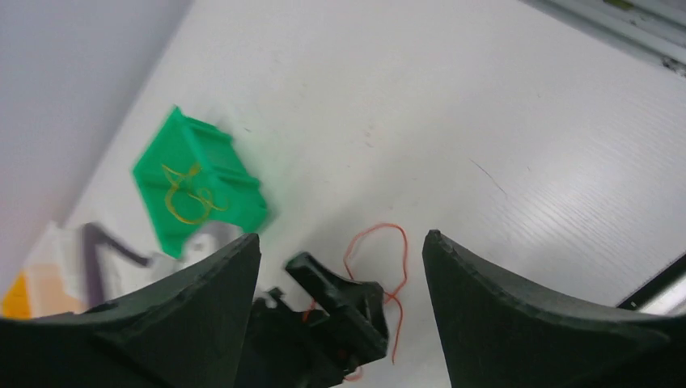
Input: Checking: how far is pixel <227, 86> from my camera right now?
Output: approximately 19.6 inches
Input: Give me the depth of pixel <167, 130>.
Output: approximately 17.6 inches
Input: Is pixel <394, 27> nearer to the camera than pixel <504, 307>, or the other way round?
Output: pixel <504, 307>
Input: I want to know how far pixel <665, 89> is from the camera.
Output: approximately 9.8 inches
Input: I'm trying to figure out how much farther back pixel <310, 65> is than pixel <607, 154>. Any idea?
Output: approximately 6.5 inches
